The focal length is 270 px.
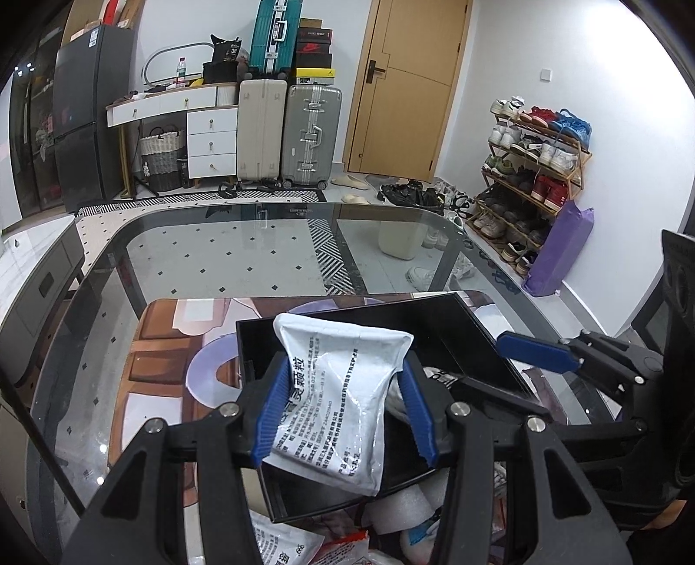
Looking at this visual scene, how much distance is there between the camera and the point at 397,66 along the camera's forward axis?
162.6 centimetres

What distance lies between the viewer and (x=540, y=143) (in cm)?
104.6

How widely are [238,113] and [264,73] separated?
1.019ft

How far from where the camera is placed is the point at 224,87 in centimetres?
117.6

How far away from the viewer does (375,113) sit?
191.1cm

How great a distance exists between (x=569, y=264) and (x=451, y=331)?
150.0 cm

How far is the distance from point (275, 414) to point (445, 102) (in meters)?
2.713

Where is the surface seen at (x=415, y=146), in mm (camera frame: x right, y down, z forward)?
(645, -1333, 2193)

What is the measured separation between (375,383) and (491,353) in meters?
0.114

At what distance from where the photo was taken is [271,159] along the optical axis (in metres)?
1.574

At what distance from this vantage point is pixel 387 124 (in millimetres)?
2000

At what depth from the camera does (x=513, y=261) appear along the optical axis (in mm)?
1395

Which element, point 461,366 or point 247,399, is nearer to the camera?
point 247,399

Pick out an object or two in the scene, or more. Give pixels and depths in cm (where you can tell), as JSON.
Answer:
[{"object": "glass worktop", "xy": [209, 257]}, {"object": "white printed sachet", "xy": [337, 400], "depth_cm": 11.3}, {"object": "open black box", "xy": [469, 330], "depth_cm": 19.7}]

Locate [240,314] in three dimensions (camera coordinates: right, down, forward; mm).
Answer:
(-107, 25, 255)

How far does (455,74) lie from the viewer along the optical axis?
1704 millimetres

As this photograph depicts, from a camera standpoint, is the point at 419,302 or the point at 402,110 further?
the point at 402,110

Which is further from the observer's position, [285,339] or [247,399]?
[285,339]
